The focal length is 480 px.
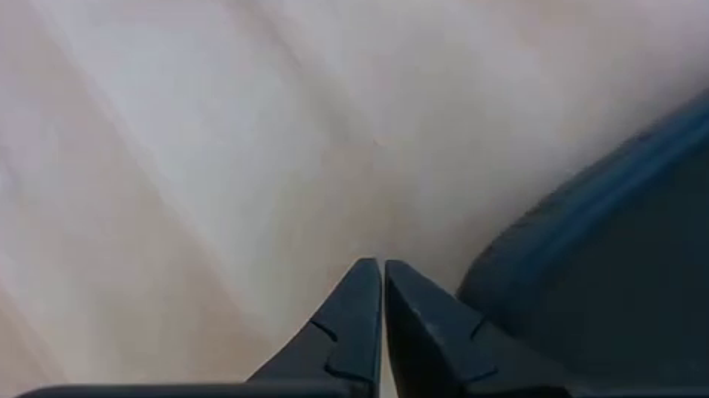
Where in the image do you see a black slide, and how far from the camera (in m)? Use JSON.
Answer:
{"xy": [677, 288], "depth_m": 0.118}

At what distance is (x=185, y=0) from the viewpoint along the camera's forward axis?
114 mm

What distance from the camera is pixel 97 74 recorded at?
11.1 centimetres

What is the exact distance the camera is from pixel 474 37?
0.382 feet

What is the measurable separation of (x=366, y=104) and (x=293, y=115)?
1.7 centimetres

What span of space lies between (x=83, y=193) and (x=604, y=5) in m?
0.132

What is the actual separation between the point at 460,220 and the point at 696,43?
7.4cm

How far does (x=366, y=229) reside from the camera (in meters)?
0.111

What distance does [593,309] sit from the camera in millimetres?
116

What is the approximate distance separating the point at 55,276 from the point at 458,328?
0.291 feet

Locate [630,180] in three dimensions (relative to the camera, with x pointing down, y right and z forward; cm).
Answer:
(-0.4, 6.6, 11.5)

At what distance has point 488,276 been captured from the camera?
0.364 feet

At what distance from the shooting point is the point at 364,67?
0.114m

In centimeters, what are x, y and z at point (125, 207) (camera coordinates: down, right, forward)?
(0.2, -5.2, 10.8)

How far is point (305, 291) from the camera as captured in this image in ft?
0.358
